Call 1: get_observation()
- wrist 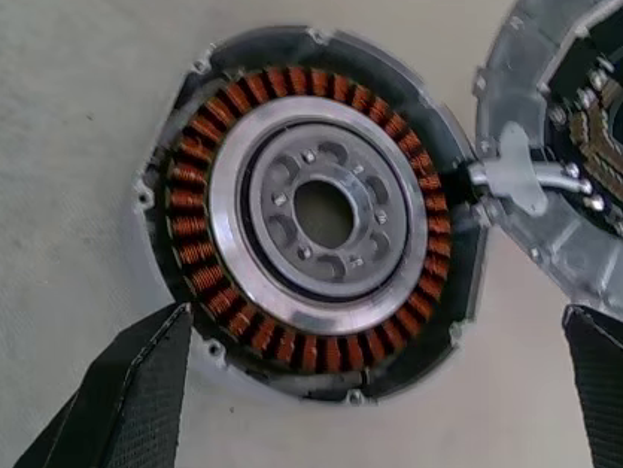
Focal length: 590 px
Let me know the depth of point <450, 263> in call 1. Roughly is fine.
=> Approx. 160mm.
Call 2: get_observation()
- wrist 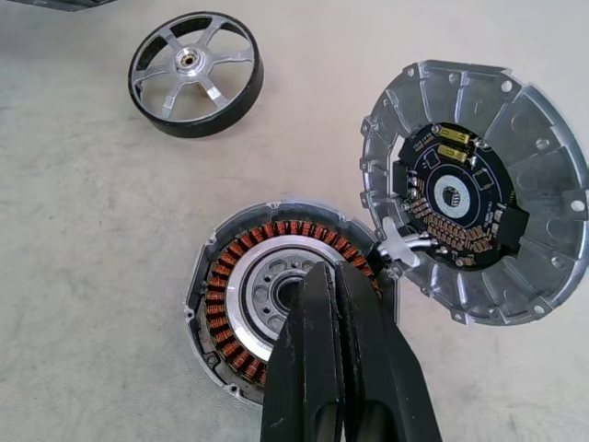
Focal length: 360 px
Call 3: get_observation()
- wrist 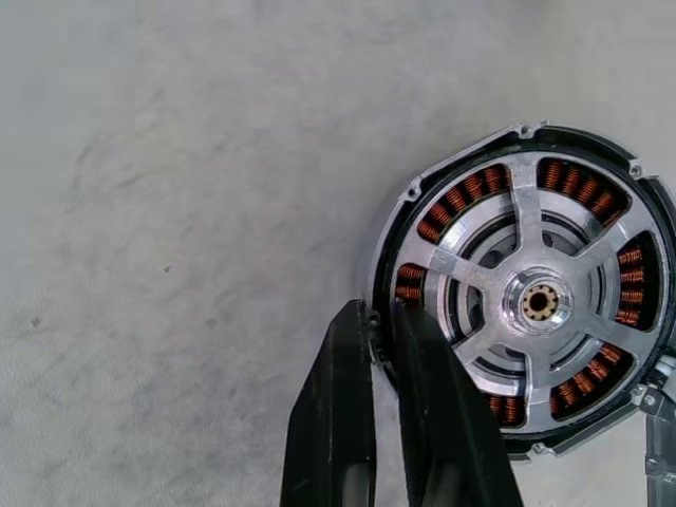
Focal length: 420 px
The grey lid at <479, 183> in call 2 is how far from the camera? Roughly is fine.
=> Approx. 102mm.
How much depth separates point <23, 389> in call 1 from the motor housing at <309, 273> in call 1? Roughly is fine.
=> Approx. 21mm.
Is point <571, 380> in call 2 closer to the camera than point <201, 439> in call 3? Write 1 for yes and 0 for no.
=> 0
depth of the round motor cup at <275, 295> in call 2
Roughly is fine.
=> Approx. 127mm.
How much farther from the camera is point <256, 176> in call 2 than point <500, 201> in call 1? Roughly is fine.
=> 33mm.
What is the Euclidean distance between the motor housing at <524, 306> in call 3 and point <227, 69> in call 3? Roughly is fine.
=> Approx. 104mm.
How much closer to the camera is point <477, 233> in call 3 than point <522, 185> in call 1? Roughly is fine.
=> 50mm.
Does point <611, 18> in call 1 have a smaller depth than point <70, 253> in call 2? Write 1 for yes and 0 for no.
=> 1
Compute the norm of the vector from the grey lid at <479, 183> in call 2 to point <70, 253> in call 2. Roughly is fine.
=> Approx. 166mm.
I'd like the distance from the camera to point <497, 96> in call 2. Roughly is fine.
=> Approx. 89mm.
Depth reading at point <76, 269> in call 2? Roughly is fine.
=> Approx. 160mm.
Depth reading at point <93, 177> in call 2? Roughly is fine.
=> Approx. 184mm.
